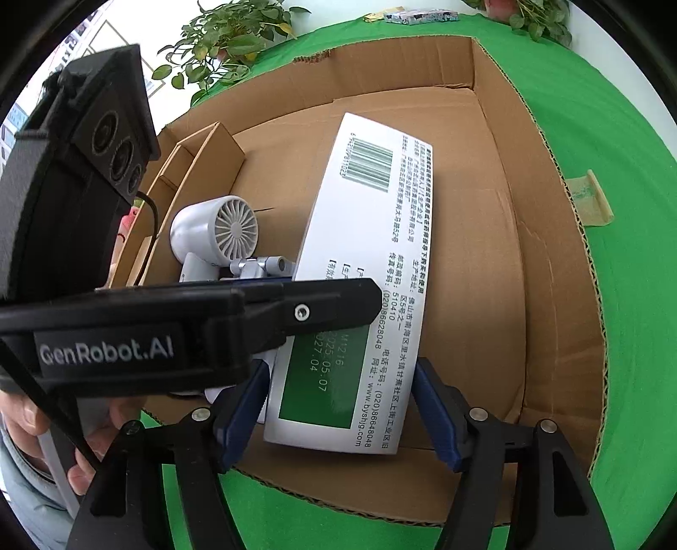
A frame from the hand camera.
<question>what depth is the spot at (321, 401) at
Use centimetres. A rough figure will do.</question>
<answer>10 centimetres.</answer>
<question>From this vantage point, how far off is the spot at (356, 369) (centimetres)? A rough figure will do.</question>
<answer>10 centimetres.</answer>
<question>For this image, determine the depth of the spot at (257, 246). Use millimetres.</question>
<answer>192 millimetres.</answer>
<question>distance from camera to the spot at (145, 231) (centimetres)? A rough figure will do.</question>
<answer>21 centimetres.</answer>
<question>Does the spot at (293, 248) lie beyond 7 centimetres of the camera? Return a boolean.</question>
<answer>True</answer>
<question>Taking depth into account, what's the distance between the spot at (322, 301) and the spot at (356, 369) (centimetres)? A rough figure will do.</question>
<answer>3 centimetres.</answer>
